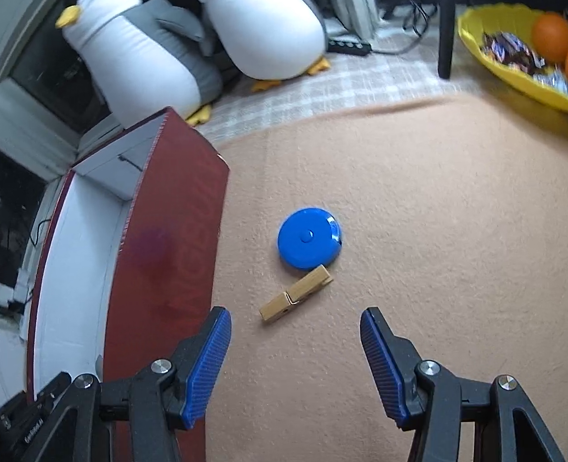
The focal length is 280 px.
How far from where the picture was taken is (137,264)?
0.17 meters

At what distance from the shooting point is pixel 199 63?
0.31 meters

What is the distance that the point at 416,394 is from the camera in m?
0.06

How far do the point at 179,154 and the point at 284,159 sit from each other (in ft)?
0.34

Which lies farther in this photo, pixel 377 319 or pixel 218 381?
pixel 218 381

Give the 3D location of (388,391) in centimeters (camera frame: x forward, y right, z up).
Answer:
(7.2, 3.2, -5.0)

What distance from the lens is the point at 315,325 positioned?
7.74 inches

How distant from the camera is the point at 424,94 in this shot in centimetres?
23.9

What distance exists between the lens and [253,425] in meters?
0.18

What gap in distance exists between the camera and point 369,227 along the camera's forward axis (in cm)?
21.0

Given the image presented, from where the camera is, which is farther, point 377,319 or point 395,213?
point 395,213

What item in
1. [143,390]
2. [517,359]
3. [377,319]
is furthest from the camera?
[517,359]

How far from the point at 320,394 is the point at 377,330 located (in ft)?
0.38

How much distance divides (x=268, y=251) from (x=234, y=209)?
0.06 m

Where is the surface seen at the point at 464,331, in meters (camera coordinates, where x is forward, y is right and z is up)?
(0.153, 0.124, -0.068)

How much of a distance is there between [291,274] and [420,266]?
3.93 inches

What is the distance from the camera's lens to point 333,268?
208mm

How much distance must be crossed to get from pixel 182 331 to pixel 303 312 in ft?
0.31

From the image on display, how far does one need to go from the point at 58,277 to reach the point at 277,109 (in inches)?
12.92

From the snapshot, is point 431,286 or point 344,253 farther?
point 344,253

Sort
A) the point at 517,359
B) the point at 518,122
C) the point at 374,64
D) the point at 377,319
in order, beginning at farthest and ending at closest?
the point at 374,64
the point at 518,122
the point at 517,359
the point at 377,319

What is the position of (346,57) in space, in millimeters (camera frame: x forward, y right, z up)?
(308, 80, 228)

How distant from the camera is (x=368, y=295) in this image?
19.0 centimetres
